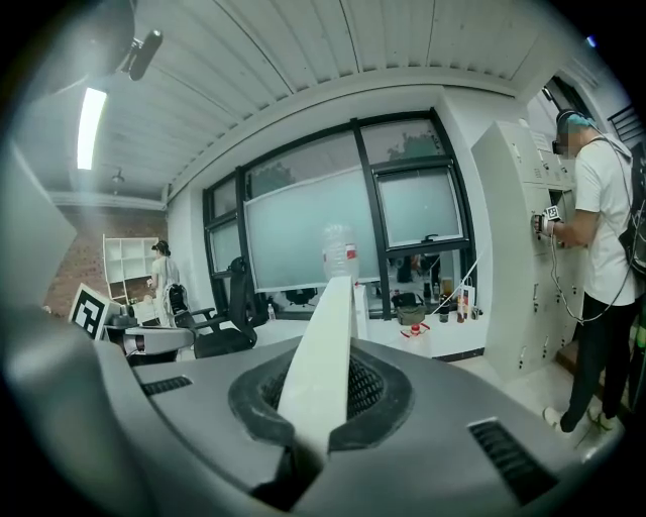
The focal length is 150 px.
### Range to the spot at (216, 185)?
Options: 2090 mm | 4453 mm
2090 mm

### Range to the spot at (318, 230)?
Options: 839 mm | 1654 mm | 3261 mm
1654 mm

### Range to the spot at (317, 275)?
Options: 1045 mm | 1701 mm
1701 mm

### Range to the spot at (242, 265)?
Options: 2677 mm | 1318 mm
1318 mm

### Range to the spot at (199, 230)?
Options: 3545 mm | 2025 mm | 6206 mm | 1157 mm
2025 mm

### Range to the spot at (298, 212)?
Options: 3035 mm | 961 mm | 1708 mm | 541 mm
1708 mm

